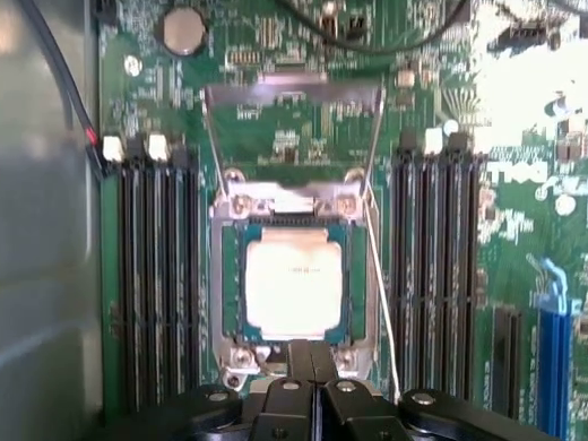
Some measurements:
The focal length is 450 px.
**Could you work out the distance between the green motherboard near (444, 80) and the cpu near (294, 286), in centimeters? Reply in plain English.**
Measured point to point, the green motherboard near (444, 80) and the cpu near (294, 286) are 11.4 cm apart.

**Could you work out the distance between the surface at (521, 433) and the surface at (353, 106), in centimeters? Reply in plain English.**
Measured point to point, the surface at (521, 433) and the surface at (353, 106) are 14.9 cm apart.

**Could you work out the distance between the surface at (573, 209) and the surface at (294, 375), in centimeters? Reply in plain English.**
Measured point to point, the surface at (573, 209) and the surface at (294, 375) are 15.8 cm apart.

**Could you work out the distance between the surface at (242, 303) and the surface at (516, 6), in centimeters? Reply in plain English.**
Measured point to point, the surface at (242, 303) and the surface at (516, 6) are 18.0 cm apart.

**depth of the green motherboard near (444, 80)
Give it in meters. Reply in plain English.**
Measured from the camera, the green motherboard near (444, 80) is 0.203 m away.

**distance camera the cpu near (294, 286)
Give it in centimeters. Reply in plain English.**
The camera sees the cpu near (294, 286) at a depth of 19.8 cm.

